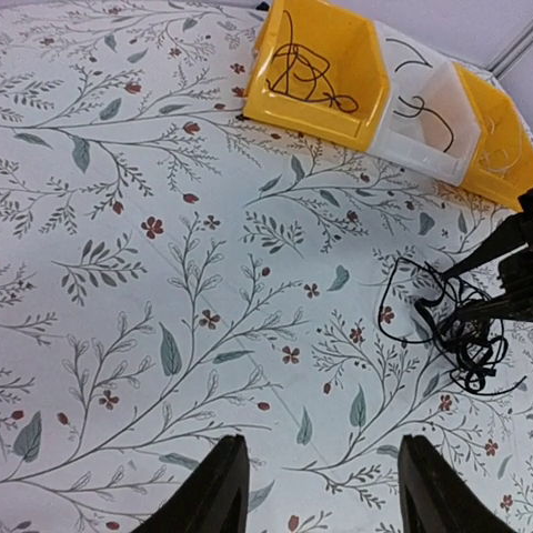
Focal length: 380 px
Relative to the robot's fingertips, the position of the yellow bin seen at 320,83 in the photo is higher.
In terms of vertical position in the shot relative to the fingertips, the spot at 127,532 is further down.
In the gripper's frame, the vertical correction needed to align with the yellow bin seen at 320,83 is 9.8 cm up.
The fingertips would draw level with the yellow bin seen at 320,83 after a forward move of 37.5 cm.
